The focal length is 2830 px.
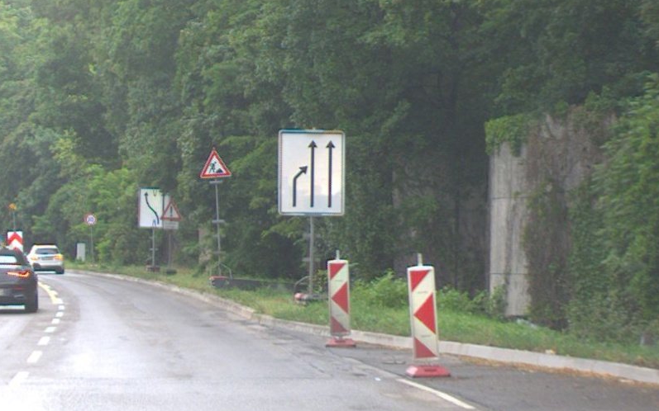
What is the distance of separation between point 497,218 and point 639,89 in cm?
1749

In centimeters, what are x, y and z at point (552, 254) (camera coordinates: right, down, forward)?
(413, 90, 5250)

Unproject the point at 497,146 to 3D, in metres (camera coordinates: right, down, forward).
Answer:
(4.00, -1.40, 67.57)

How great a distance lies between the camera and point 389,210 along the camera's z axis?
202 feet

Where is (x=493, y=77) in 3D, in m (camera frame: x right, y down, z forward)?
(4.20, -3.26, 72.91)

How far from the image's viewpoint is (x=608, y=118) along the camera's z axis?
50.9 meters

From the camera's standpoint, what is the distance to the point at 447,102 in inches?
2780

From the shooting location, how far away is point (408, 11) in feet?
206

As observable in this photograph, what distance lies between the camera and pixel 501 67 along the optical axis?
69.7m

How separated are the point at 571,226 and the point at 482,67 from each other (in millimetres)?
15904

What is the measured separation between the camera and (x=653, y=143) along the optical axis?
1894 inches

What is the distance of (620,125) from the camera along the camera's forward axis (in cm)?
5056

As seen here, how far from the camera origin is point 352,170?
54380 millimetres

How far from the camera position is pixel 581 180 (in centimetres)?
5144
